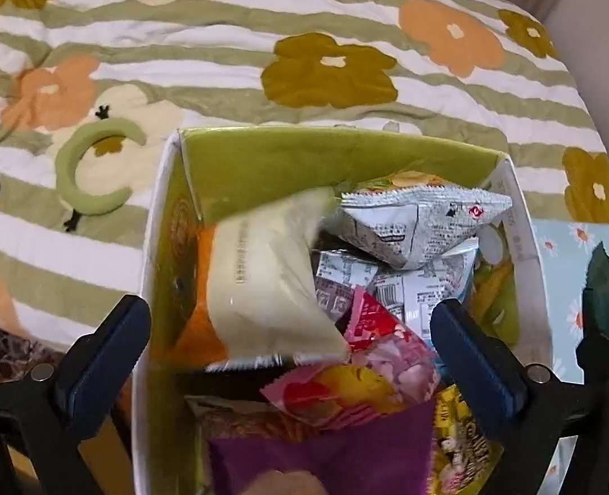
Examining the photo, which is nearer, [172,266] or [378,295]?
[172,266]

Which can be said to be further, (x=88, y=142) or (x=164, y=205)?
(x=88, y=142)

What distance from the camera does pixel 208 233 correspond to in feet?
0.676

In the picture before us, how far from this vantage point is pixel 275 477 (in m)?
0.123

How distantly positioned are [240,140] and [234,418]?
18.4 centimetres

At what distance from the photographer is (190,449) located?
0.743ft

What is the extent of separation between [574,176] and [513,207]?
0.642 m

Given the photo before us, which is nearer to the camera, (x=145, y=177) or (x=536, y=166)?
(x=145, y=177)

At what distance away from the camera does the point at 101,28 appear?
57.0cm

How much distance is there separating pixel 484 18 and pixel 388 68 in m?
0.502

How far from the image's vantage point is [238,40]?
61.9cm

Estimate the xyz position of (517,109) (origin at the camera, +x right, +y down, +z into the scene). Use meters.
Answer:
(0.519, -0.313, 0.671)

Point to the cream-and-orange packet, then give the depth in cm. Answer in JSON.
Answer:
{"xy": [265, 293], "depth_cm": 17.8}

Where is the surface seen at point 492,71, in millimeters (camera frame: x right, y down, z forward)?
(478, -422, 689)

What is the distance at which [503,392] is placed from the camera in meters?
0.068

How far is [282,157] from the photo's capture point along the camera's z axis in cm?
23.0

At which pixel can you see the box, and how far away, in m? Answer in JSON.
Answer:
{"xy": [338, 152], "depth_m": 0.233}

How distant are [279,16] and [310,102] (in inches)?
10.29

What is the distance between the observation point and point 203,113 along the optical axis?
1.861 feet
